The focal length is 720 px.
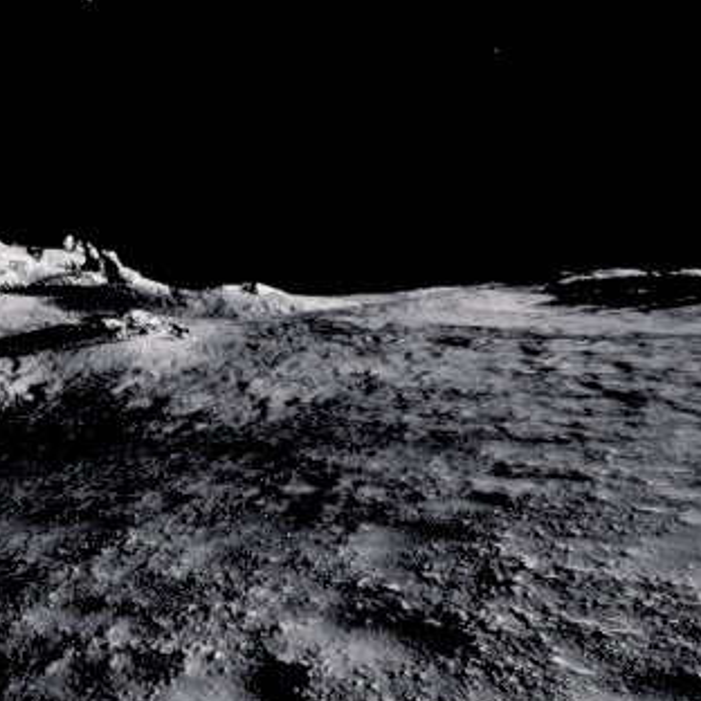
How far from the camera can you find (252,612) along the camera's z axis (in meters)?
4.85

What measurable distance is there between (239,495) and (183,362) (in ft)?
74.2

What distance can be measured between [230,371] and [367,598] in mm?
22909

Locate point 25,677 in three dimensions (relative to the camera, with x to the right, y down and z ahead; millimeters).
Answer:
(-2049, 2063, 4045)

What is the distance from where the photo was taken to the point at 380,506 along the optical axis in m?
7.51

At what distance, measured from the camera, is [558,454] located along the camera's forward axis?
9226 mm

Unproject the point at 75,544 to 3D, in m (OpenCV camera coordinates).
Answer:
(-3.06, 2.16, 7.40)

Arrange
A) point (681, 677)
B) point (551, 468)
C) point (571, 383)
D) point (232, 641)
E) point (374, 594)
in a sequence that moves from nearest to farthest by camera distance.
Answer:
point (681, 677), point (232, 641), point (374, 594), point (551, 468), point (571, 383)

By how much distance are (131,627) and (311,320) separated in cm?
3924

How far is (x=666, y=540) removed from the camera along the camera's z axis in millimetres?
5767

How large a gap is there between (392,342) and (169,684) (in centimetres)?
2803

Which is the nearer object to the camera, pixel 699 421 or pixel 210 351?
pixel 699 421

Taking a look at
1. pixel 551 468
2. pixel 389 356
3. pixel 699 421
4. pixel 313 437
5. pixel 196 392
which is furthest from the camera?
pixel 389 356

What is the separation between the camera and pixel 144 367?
98.5 ft

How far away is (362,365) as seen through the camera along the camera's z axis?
1012 inches

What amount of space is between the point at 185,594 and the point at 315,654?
5.49 feet

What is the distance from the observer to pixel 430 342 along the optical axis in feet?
101

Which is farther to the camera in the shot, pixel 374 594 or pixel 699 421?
pixel 699 421

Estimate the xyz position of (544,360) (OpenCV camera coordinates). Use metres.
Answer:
(5.27, 0.48, 21.43)

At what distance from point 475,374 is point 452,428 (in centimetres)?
845

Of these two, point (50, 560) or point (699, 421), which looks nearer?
point (50, 560)

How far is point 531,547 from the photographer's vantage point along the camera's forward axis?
5.86m

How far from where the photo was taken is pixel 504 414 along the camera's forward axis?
42.3 ft
